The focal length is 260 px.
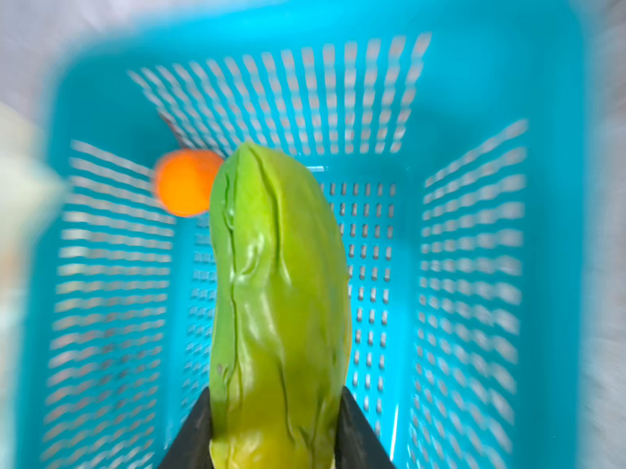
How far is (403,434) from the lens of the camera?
19.5 centimetres

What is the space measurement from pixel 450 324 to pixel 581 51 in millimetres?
121

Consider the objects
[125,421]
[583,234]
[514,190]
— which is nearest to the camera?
[583,234]

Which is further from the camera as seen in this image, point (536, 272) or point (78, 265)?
point (78, 265)

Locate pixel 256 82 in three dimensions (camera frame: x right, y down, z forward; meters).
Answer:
(-0.035, -0.085, 0.159)

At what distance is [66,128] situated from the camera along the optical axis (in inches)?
5.89

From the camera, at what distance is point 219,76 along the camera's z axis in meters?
0.157

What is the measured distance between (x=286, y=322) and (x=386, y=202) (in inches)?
6.83

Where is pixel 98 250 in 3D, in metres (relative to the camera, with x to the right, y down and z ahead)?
(-0.151, 0.011, 0.167)

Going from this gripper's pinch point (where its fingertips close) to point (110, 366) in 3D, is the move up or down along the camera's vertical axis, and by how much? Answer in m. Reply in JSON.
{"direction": "down", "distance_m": 0.037}

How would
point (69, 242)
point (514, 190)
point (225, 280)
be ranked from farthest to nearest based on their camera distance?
point (69, 242)
point (514, 190)
point (225, 280)

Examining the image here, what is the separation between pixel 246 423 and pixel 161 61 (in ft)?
0.590

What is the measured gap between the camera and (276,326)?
0.068 m

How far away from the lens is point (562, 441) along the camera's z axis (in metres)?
0.095

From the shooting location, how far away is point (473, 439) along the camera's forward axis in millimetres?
134

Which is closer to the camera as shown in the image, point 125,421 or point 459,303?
point 459,303

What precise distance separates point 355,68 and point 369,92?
17 mm

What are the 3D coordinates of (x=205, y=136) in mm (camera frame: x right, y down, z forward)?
(-89, -74, 207)

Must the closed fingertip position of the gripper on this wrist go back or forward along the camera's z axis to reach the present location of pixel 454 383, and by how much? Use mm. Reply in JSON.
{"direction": "forward", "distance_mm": 62}

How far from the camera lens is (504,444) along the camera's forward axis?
11.6 cm

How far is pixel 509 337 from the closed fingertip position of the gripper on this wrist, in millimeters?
98

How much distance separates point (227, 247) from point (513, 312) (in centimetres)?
11.8

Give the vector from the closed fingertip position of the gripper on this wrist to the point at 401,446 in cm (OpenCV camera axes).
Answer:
(7.6, 9.0, 10.4)

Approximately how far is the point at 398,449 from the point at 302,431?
0.574 feet

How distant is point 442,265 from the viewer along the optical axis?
172mm

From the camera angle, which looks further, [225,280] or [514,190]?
[514,190]

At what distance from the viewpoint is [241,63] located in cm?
14.8
